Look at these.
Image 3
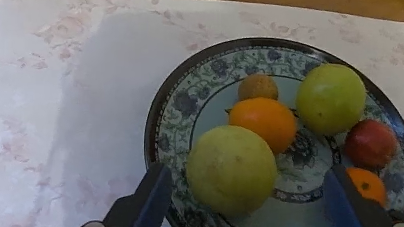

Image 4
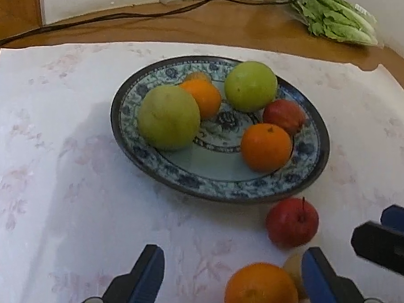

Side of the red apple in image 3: right.
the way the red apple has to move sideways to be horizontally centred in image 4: left.
